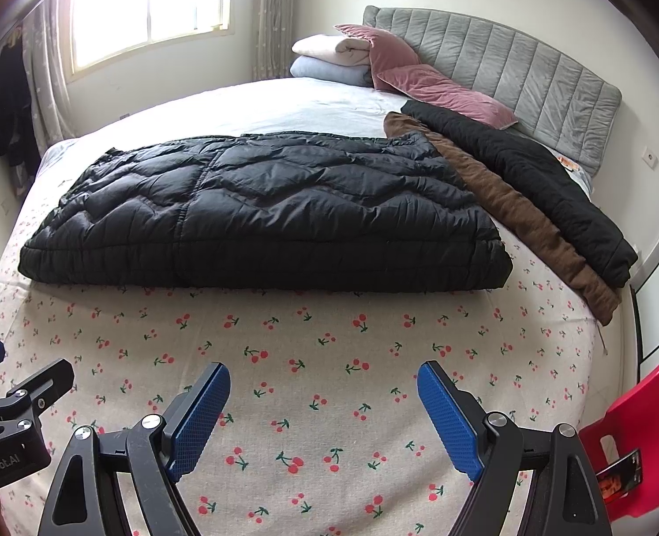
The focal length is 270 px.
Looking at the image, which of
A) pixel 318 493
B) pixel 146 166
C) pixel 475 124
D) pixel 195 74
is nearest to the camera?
pixel 318 493

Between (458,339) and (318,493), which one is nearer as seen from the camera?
(318,493)

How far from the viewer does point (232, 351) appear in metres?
0.199

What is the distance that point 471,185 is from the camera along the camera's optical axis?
389 mm

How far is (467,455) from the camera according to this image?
6.1 centimetres

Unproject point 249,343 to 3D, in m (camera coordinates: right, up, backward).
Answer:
(-0.064, -0.060, -0.206)

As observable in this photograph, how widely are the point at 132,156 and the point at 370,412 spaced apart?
17.15 inches

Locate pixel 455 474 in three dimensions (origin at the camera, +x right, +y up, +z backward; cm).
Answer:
(9.4, -14.8, -13.9)

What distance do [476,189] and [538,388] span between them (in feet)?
1.033

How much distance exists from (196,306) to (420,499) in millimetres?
241

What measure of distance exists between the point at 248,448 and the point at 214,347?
0.281ft

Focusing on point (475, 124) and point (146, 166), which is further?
point (475, 124)

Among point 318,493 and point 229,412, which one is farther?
point 229,412

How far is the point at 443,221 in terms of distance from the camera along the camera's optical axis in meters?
0.229

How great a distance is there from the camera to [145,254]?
20.4 centimetres

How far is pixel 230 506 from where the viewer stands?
11.6 centimetres

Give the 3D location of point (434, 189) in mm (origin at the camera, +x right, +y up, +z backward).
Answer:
(108, 83, -259)

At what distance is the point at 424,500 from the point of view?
127 millimetres

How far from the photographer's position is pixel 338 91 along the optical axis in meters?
1.066

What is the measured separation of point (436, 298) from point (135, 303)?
30.2 cm

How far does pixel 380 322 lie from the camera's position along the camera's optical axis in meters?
0.232

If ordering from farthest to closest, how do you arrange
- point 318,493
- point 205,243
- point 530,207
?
point 530,207 → point 205,243 → point 318,493

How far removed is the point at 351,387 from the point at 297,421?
4.8cm
